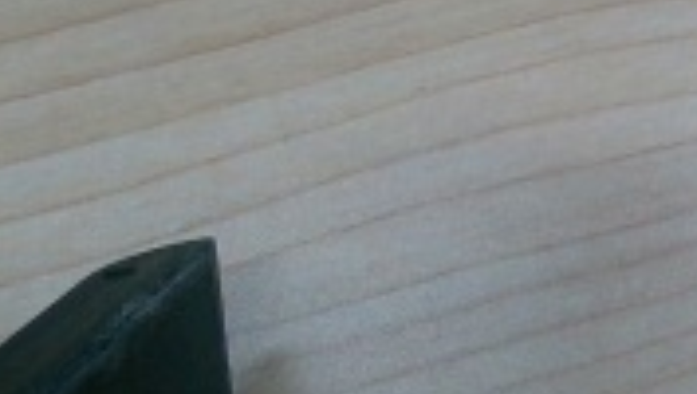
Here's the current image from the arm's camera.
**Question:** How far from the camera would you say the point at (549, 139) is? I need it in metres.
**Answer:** roughly 0.115 metres

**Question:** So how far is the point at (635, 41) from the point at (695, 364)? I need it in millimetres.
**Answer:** roughly 50 millimetres

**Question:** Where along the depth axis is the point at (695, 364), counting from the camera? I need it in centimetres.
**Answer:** roughly 9.6 centimetres

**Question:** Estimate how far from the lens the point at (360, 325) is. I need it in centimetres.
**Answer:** roughly 10.6 centimetres

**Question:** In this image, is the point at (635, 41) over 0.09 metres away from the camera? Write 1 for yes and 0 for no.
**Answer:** 1

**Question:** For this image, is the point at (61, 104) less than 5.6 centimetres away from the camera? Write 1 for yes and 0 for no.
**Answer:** 0

